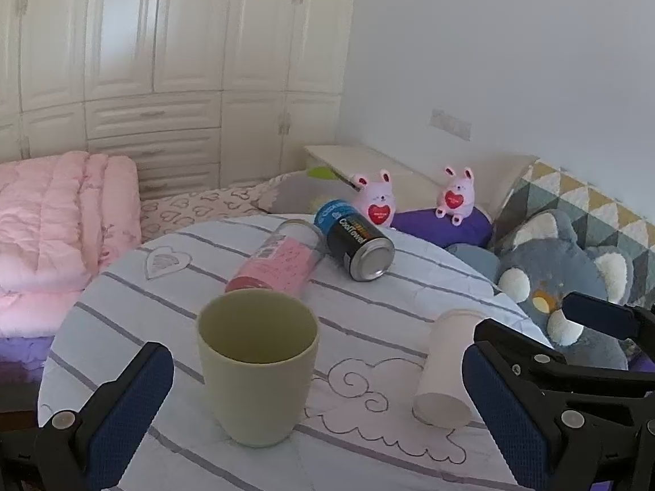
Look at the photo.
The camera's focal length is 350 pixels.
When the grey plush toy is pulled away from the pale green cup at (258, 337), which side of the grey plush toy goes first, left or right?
right

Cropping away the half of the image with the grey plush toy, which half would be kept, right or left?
left

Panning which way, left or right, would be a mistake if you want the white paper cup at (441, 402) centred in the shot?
left

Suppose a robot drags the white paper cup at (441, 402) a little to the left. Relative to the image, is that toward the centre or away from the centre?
toward the centre

